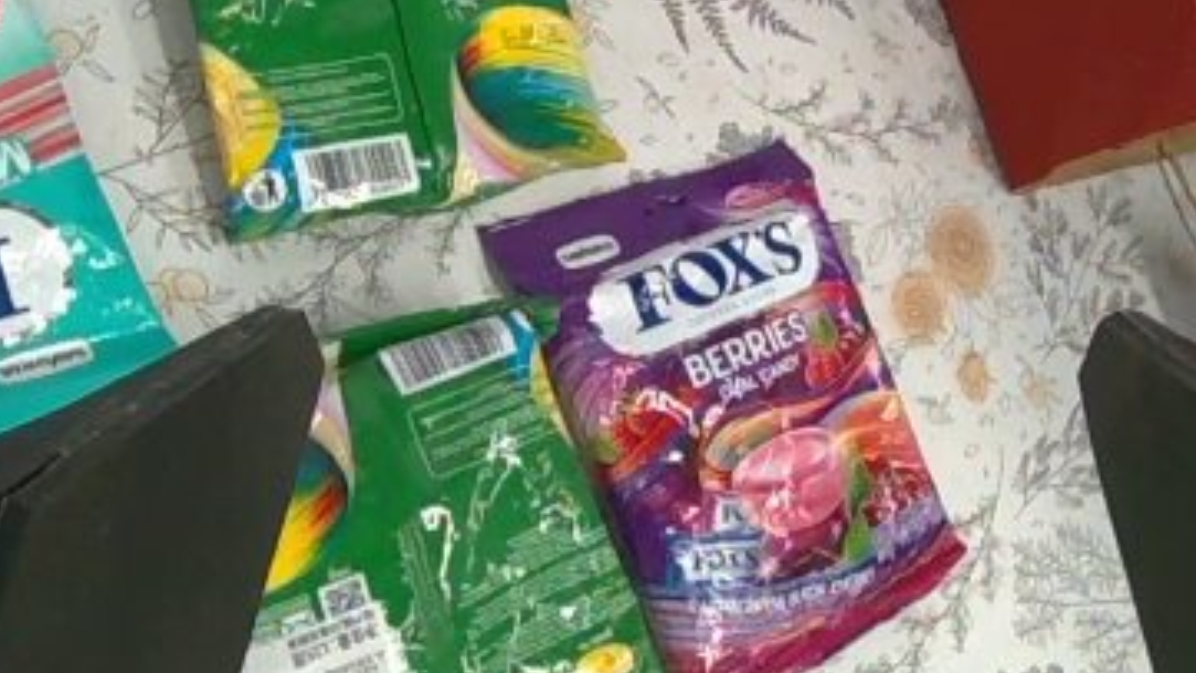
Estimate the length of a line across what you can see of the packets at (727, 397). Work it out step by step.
True span ≈ 17.4 cm
Edges: (635, 183), (836, 652)
Span in pixels = sqrt((836 - 635)^2 + (652 - 183)^2) = 510 px
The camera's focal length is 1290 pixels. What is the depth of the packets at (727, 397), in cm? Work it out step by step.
Depth = focal length * true span / span in pixels = 1290 * 17.4 / 510 = 44.0 cm
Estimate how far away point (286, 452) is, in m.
0.14
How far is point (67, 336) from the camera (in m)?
0.32
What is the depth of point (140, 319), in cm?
33.6
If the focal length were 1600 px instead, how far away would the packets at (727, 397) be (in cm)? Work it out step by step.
Depth = focal length * true span / span in pixels = 1600 * 17.4 / 510 = 54.6 cm
